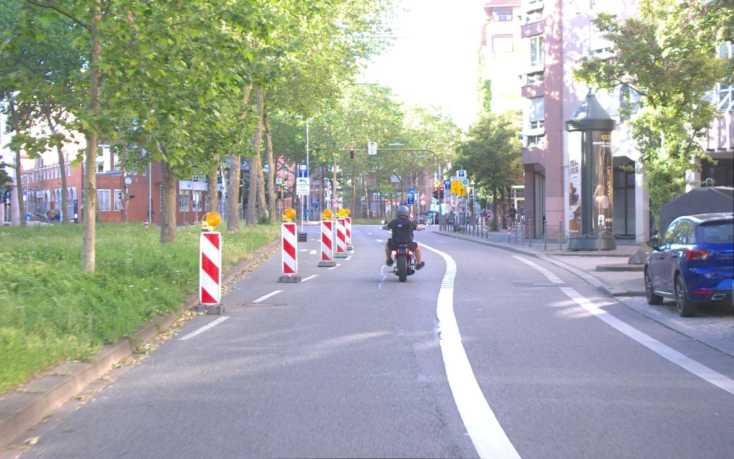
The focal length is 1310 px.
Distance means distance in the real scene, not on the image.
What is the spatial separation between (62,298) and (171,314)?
3607 millimetres

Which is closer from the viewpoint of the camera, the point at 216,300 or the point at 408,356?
the point at 408,356

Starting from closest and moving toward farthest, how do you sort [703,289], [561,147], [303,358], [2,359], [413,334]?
[2,359] < [303,358] < [413,334] < [703,289] < [561,147]

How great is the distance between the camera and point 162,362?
12.9 metres

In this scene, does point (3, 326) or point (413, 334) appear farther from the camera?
point (413, 334)

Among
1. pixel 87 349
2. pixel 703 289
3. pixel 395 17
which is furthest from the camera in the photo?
pixel 395 17

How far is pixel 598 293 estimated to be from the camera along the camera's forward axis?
80.6 ft

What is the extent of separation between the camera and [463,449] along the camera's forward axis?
829cm

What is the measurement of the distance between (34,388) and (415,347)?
5.44m

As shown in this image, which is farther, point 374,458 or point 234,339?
point 234,339

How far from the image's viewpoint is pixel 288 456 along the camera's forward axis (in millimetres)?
8120

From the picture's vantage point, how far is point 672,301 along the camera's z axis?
2084 cm

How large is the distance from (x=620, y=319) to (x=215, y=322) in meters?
5.74

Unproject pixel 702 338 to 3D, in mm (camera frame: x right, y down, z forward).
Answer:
(4110, 1376, 15950)

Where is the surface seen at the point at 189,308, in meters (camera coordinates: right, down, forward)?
(-2.35, 1.11, 17.52)

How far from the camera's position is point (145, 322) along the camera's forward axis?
14.5 m

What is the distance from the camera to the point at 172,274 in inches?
803

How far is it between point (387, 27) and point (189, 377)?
42.7 metres

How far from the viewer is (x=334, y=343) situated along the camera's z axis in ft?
48.5

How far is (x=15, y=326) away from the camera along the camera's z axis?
466 inches

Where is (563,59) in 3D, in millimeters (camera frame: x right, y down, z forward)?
(8491, -7008, 55850)

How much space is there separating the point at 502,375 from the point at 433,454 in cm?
408

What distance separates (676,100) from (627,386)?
22.3 m
